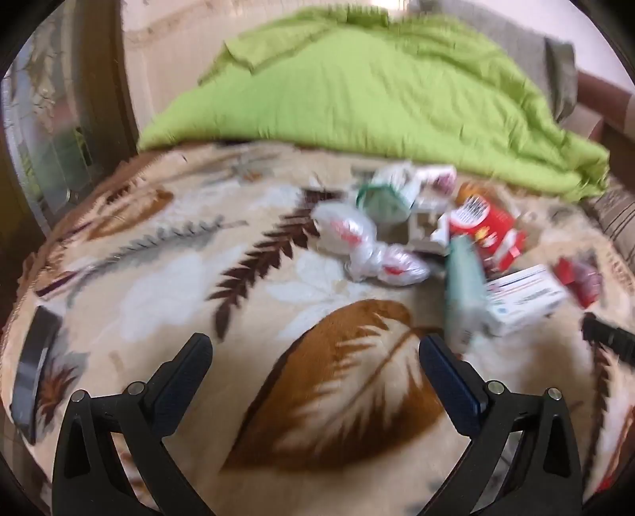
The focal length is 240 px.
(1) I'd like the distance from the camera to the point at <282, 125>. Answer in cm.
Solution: Close to 41.3cm.
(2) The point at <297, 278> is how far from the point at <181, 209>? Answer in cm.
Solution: ~20.3cm
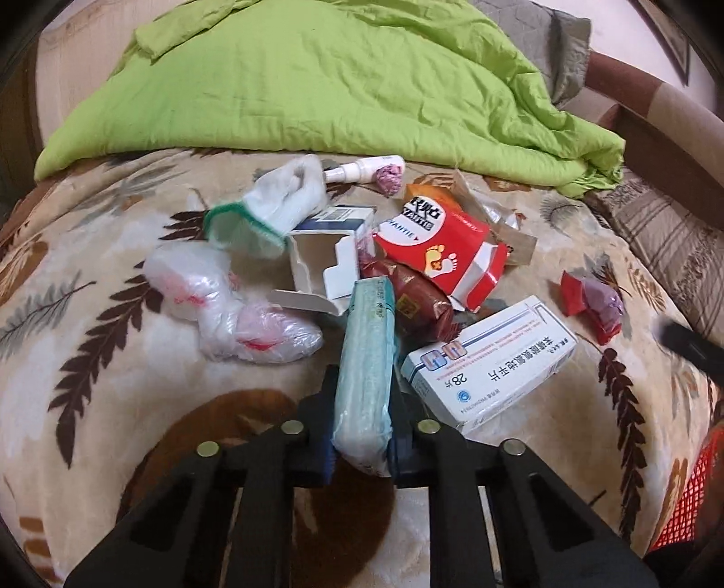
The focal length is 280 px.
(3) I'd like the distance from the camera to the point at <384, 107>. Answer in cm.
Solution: Close to 36.0cm.
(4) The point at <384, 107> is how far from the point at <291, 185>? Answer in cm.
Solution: ~32.0cm
